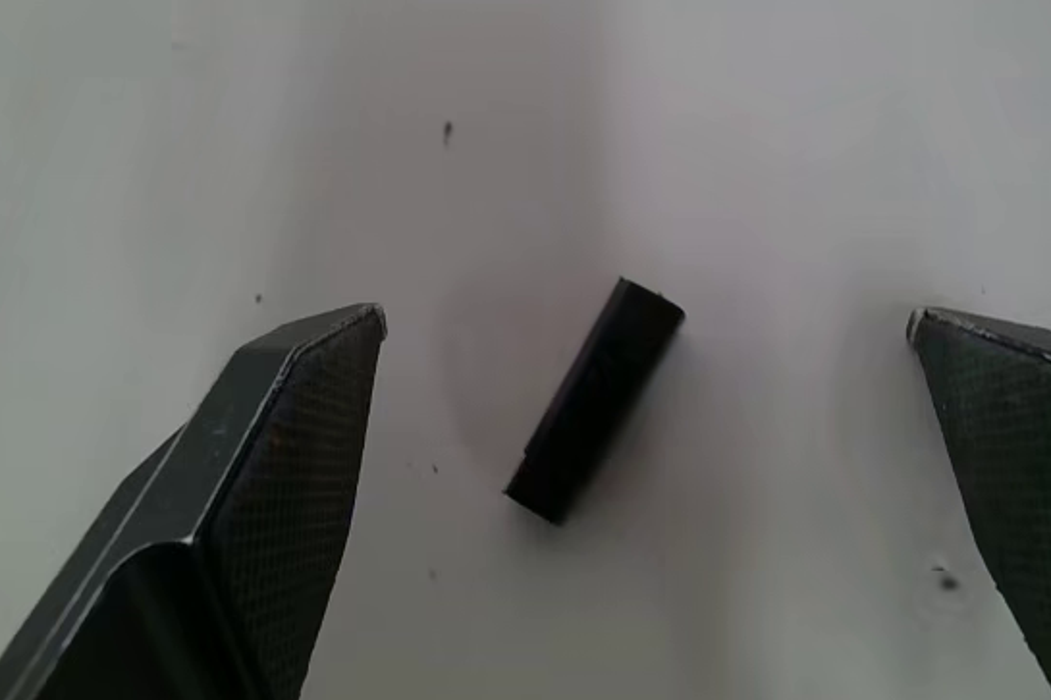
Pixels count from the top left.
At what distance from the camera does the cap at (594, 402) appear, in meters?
about 0.106 m
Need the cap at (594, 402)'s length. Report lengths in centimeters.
about 3.5 cm
